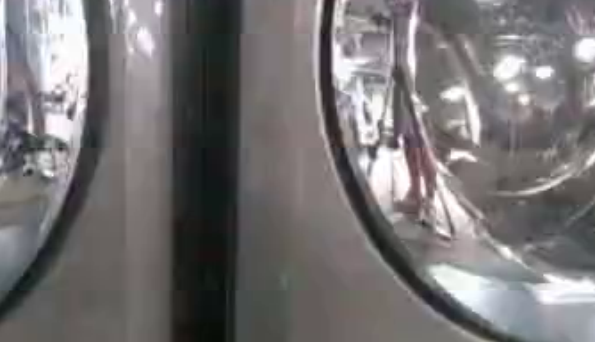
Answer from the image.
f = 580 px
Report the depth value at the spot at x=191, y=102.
21.7 in
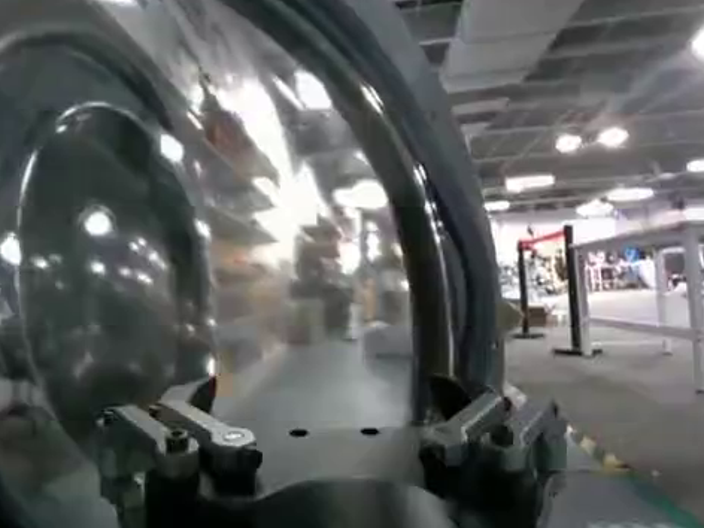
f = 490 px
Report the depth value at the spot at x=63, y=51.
17.4 in
